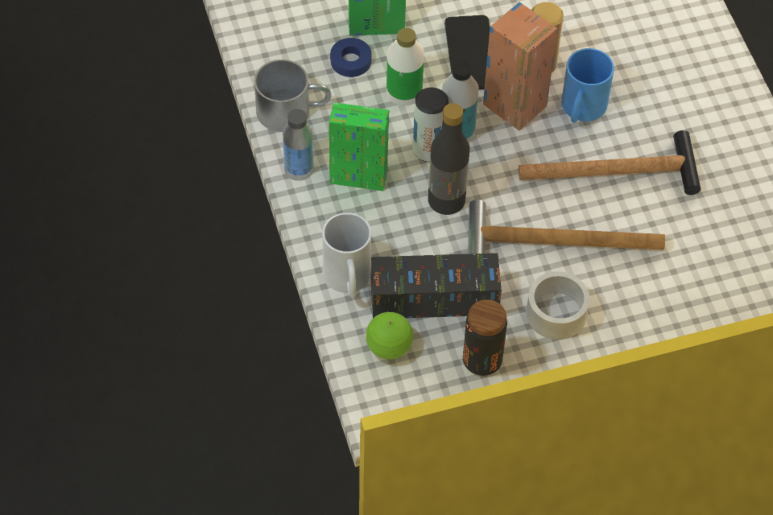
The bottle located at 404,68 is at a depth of 3.22m.
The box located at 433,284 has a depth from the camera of 3.03m.
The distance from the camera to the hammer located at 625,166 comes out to 3.21m.
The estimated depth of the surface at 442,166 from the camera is 3.08m.
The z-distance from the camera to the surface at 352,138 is 3.10m.
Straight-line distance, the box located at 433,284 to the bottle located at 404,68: 0.40m.
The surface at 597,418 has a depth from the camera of 2.90m.
